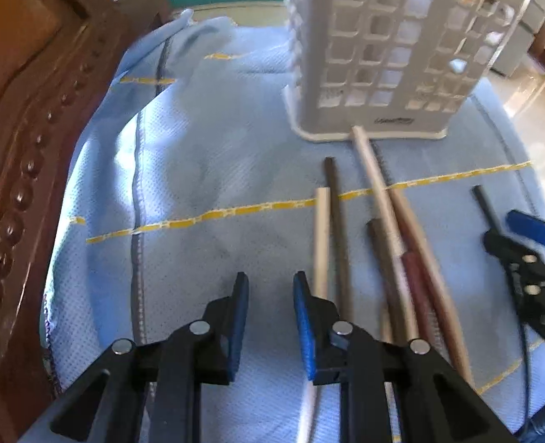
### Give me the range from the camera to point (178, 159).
15.5 cm

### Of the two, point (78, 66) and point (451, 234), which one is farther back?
point (451, 234)

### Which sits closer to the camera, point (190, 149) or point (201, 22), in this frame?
point (190, 149)

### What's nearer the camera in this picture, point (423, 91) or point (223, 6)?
point (423, 91)

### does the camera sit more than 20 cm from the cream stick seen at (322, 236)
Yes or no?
no

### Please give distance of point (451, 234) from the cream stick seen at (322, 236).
9.5 cm

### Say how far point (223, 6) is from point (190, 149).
143.1 cm

